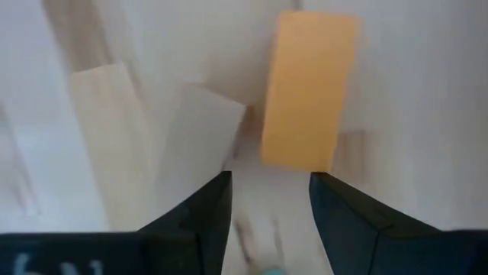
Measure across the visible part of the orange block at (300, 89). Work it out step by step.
Real size ≈ 3.0 cm
Opposite edges: (268, 84), (345, 96)
Size in the image = sqrt((345 - 268)^2 + (96 - 84)^2) = 78 px
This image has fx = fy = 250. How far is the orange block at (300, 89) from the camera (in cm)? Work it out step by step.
Depth = focal length * real size / size in the image = 250 * 3.0 / 78 = 9.6 cm
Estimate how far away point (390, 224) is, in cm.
6.0
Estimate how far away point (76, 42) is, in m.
0.133
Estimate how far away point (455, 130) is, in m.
0.122
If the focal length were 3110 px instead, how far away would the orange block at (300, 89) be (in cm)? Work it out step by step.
Depth = focal length * real size / size in the image = 3110 * 3.0 / 78 = 119.6 cm
